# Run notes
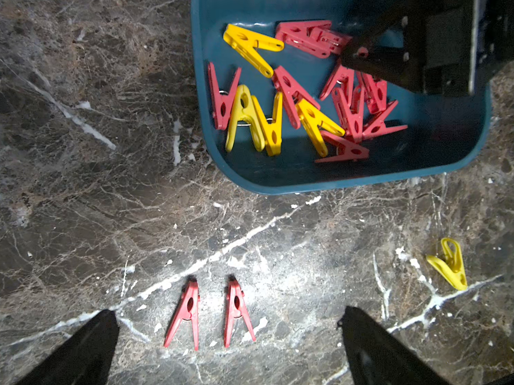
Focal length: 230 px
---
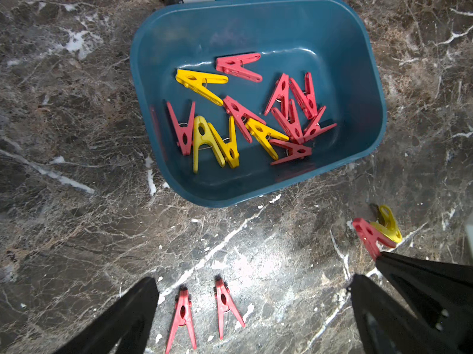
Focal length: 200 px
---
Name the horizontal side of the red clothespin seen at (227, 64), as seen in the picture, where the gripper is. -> Right
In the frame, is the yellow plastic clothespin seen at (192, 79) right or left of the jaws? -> Left
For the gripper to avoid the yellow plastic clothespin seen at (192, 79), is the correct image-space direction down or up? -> Down
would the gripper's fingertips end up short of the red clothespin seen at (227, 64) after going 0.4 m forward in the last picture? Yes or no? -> No
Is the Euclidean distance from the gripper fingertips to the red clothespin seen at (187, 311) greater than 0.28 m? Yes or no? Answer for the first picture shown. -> No
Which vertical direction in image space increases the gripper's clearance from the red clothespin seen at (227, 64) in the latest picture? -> Down
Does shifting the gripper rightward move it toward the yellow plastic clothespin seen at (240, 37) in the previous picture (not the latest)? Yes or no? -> Yes
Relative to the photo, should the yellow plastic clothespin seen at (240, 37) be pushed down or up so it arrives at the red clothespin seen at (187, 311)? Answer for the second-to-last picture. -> Down
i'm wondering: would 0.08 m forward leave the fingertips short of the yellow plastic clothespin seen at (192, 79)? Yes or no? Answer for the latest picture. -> Yes
